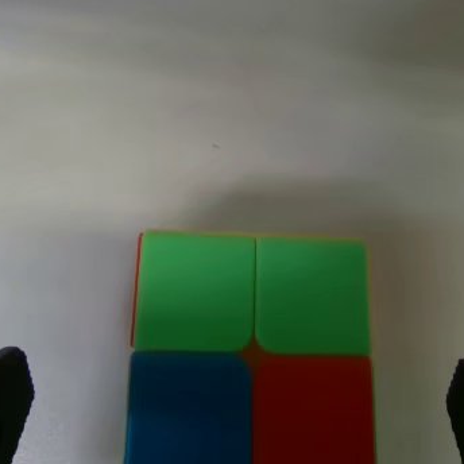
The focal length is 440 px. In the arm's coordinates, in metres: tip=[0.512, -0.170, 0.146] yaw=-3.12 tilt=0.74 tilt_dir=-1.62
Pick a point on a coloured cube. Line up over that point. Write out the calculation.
Coloured cube: pixel (246, 302)
Going straight down, the gripper lands at: (241, 361)
Offset right in the picture ≈ 0.000 m
Offset up in the picture ≈ 0.013 m
Picture right, in the arm's axes = (cos(yaw), sin(yaw)) = (cos(-3.12), sin(-3.12)) = (-1.000, -0.022)
Picture up, in the arm's axes = (-sin(yaw), cos(yaw)) = (0.022, -1.000)
Move = offset right * picture right + offset up * picture up = 0.000 * (-1.000, -0.022) + 0.013 * (0.022, -1.000) = (0.000, -0.013) m
Goal = tip + move = (0.512, -0.170) + (0.000, -0.013) = (0.512, -0.183) m
Length of the move = sqrt(0.000^2 + (-0.013)^2) = 0.013 m
Lined up before the move (within 0.02 m)? 0.013 < 0.02, so yes
